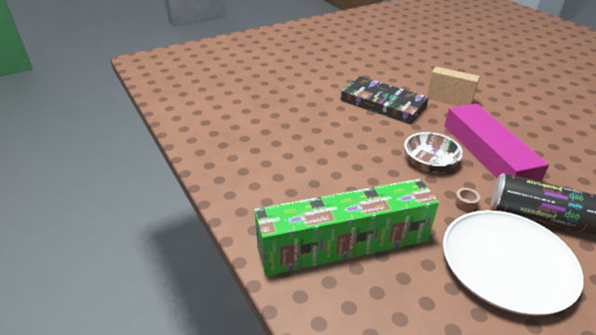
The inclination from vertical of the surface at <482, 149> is 0°.
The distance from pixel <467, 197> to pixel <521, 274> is 14 cm.
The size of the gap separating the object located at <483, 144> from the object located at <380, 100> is 5 cm.
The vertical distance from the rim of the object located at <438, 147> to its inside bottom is 2 cm.
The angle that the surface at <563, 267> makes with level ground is 31°.
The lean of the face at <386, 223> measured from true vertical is 0°.
